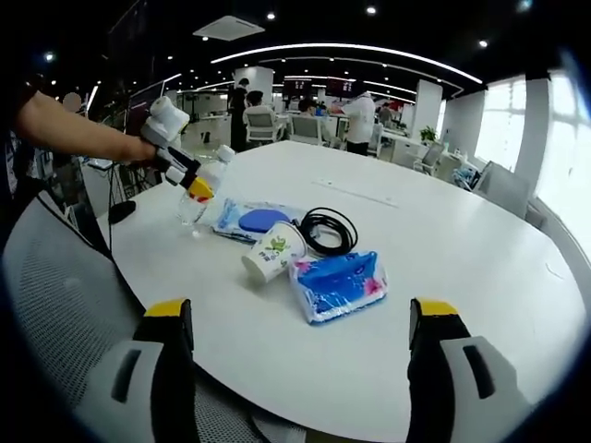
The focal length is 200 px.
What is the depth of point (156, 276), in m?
0.252
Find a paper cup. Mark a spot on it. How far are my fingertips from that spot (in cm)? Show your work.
Where the fingertips would meet: pixel (315, 297), depth ≈ 12.8 cm
Paper cup: pixel (282, 246), depth ≈ 27.4 cm
Forward = object depth - fingertip depth = 27.4 - 12.8 = 14.6 cm
Right of the fingertips ≈ -3.6 cm
Down from the fingertips ≈ -1.4 cm
Straight-line distance = √(forward² + right² + down²) = √(14.6² + (-3.6)² + (-1.4)²) = 15.1 cm
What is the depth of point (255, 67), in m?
4.768
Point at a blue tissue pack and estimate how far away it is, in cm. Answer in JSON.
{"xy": [333, 286], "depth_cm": 26.0}
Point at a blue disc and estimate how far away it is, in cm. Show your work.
Position in the image: (259, 221)
Edge pixels: (239, 220), (288, 220)
Span in pixels = 288 - 239 = 49 px
Physical span ≈ 10.4 cm
Depth = focal length × physical span / span in pixels = 200 × 10.4 / 49 = 42.4 cm
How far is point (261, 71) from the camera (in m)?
4.913
